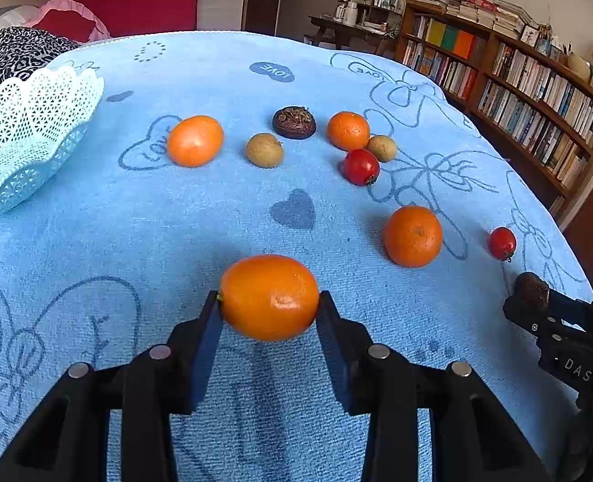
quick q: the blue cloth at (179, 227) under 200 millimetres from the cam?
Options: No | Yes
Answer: Yes
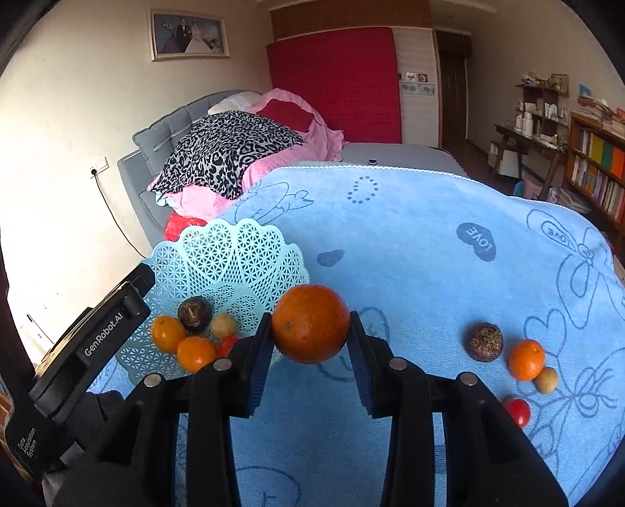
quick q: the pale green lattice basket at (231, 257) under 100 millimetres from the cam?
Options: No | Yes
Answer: No
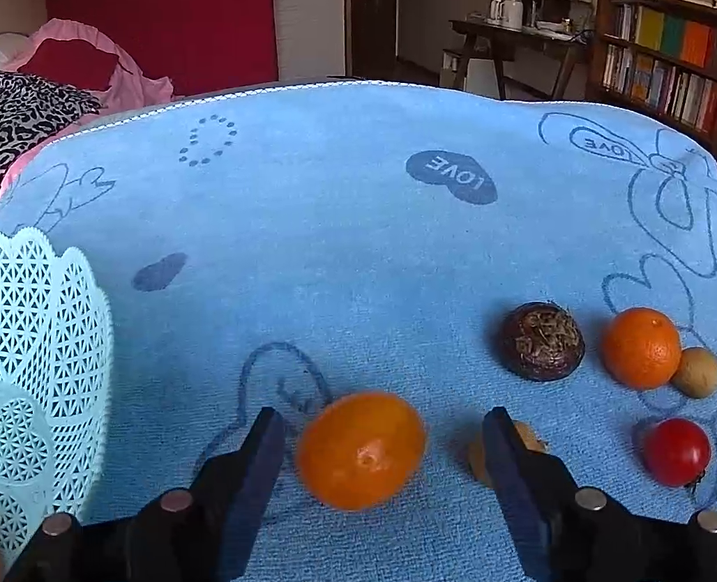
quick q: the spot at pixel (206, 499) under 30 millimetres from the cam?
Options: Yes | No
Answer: No
